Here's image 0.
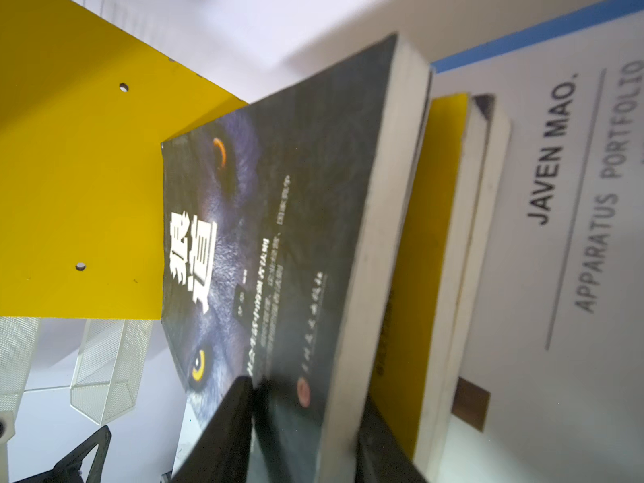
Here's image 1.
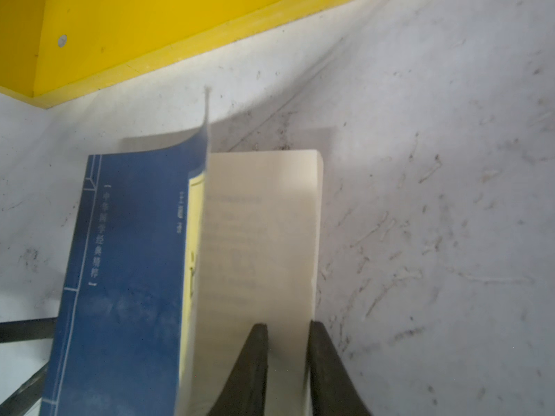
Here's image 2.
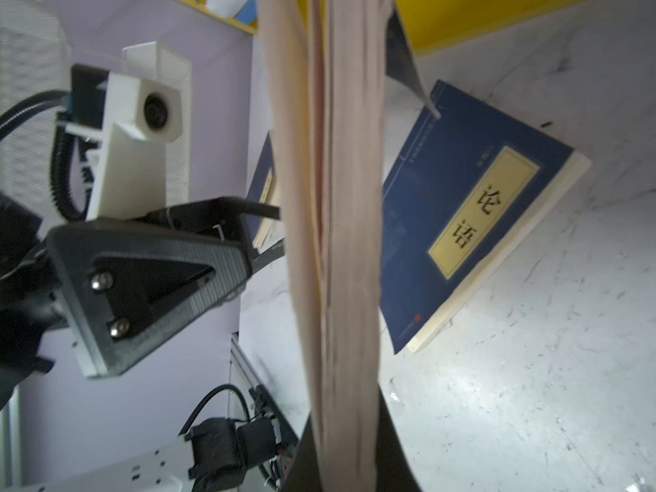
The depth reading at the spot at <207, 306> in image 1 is 96 mm.
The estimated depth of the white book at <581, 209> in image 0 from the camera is 85 mm.
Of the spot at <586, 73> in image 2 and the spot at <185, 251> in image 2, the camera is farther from the spot at <586, 73> in image 2.
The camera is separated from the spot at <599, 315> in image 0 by 80 mm.
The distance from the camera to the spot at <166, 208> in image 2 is 185 mm.
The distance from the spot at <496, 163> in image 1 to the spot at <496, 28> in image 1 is 50 mm.
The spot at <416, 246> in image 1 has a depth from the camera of 89 mm.
